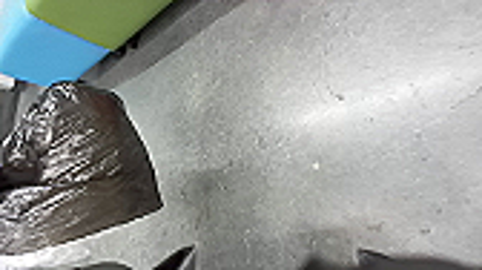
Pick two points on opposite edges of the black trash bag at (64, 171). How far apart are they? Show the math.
Real size ≈ 26.0 cm
Edges: (41, 95), (84, 235)
Apparent size = sqrt((84 - 41)^2 + (235 - 95)^2) = 146 px
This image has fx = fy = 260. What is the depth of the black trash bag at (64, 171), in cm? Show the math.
Depth = focal length * real size / apparent size = 260 * 26.0 / 146 = 46.3 cm
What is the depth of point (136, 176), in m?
0.522
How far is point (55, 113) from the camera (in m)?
0.445
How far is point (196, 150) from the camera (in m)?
0.897
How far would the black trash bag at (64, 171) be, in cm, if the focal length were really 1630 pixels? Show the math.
Depth = focal length * real size / apparent size = 1630 * 26.0 / 146 = 290.3 cm
